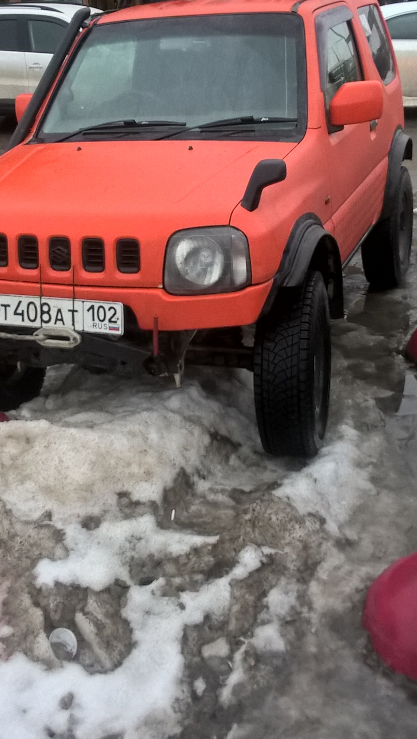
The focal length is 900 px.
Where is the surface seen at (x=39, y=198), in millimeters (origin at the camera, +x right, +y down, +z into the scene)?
(-667, -673, 3492)

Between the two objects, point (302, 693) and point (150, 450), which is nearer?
point (302, 693)

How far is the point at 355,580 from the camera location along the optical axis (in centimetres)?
318

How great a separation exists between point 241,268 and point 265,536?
980 millimetres

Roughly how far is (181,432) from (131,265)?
0.89m

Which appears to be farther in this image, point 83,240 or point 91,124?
point 91,124

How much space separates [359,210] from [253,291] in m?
1.73

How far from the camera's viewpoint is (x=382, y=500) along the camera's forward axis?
365 cm

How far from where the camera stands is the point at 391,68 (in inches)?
235

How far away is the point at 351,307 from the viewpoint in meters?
6.01

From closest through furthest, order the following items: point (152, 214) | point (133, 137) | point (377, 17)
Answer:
point (152, 214)
point (133, 137)
point (377, 17)

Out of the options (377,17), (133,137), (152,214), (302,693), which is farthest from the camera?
(377,17)

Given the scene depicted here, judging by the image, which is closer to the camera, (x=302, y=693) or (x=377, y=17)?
(x=302, y=693)

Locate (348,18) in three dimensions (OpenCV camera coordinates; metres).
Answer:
(0.79, -1.97, 4.94)

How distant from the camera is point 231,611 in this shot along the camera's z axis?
3008 millimetres

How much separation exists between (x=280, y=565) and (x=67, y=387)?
1.76m

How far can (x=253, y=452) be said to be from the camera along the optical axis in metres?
4.03

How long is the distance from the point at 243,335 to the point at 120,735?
1.66 metres

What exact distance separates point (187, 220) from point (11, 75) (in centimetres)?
1064

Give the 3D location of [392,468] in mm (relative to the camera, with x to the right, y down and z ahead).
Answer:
(787, 423, 3917)

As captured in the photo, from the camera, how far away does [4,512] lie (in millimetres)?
3310

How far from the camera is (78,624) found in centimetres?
290

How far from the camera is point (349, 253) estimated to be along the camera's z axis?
15.1ft
